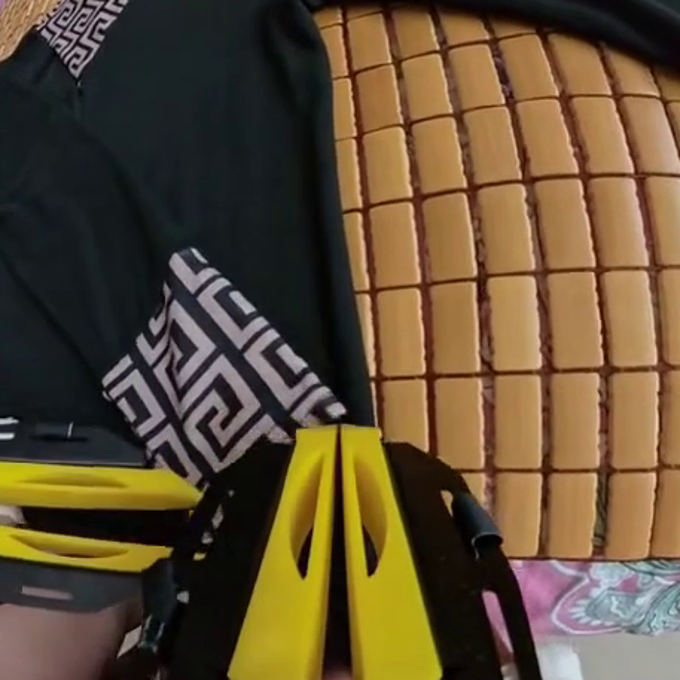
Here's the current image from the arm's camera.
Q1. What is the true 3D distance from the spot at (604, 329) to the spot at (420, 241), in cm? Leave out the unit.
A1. 8.0

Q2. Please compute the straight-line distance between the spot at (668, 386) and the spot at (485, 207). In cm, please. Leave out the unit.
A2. 9.8

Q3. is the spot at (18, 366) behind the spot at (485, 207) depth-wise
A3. Yes.

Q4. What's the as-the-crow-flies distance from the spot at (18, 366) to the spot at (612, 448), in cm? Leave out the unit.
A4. 38.2

